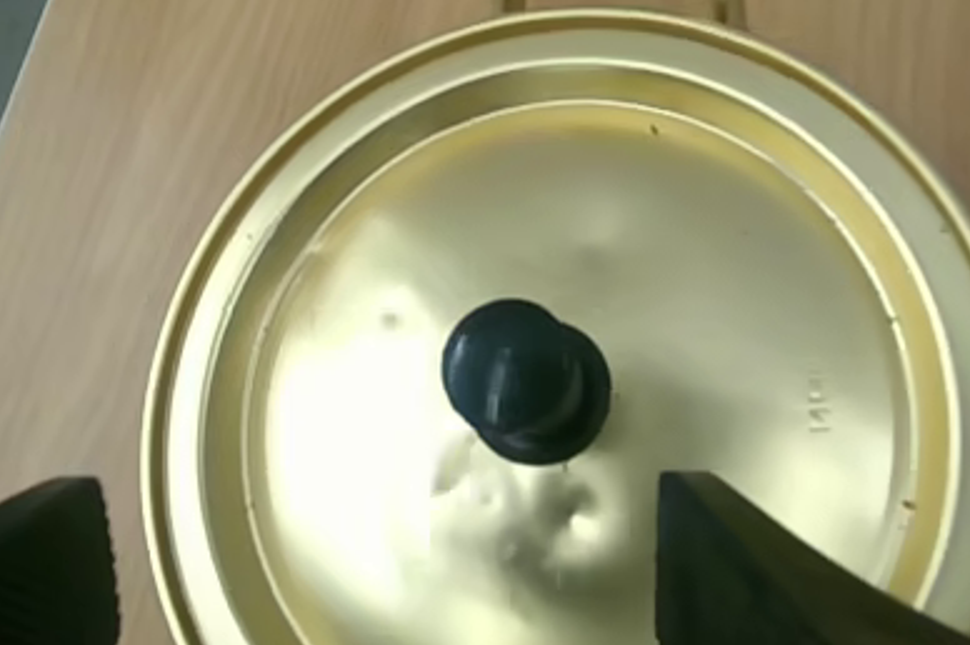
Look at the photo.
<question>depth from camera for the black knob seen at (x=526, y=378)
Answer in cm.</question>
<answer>16.1cm</answer>
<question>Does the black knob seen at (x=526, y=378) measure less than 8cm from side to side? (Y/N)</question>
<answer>Y</answer>
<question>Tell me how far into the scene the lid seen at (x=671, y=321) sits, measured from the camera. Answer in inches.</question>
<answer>7.3in</answer>
